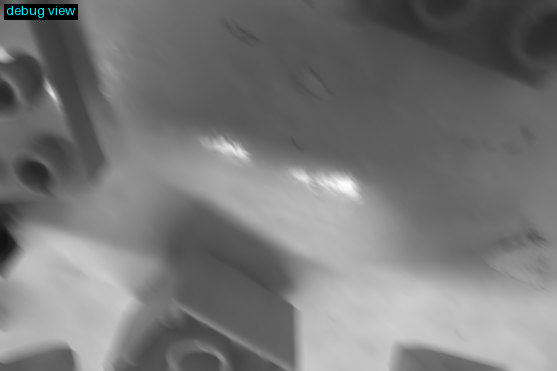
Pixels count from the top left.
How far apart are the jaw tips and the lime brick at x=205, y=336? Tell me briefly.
10 mm.
